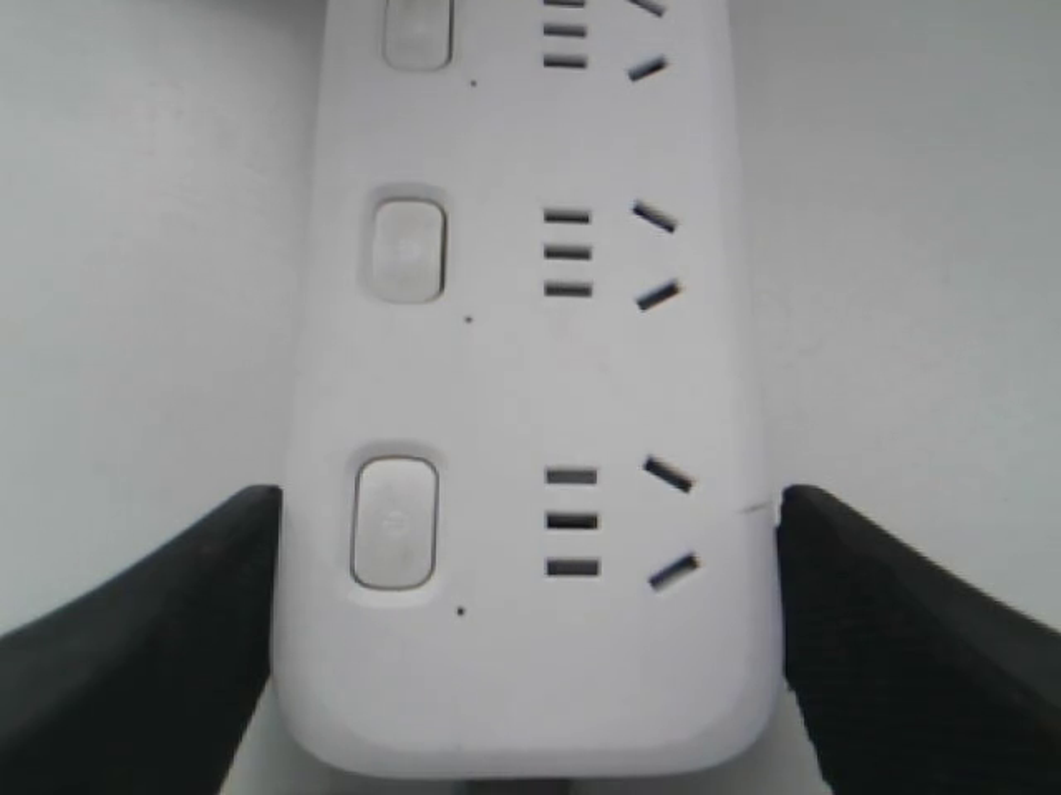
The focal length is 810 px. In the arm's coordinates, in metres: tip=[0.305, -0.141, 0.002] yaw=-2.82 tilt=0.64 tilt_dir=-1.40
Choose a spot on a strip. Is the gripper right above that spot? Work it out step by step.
Strip: pixel (531, 381)
Spot straight below the gripper: (538, 578)
Offset right in the image ≈ -0.003 m
Offset up in the image ≈ 0.027 m
Image right, in the arm's axes = (cos(yaw), sin(yaw)) = (cos(-2.82), sin(-2.82)) = (-0.949, -0.316)
Image up, in the arm's axes = (-sin(yaw), cos(yaw)) = (0.316, -0.949)
Move = offset right · image right + offset up · image up = -0.003 · (-0.949, -0.316) + 0.027 · (0.316, -0.949) = (0.011, -0.025) m
Goal = tip + move = (0.305, -0.141) + (0.011, -0.025) = (0.316, -0.166) m
Length of the move = √(0.011² + (-0.025)²) = 0.027 m
Lined up (within 0.02 m)? 0.027 ≥ 0.02, so no
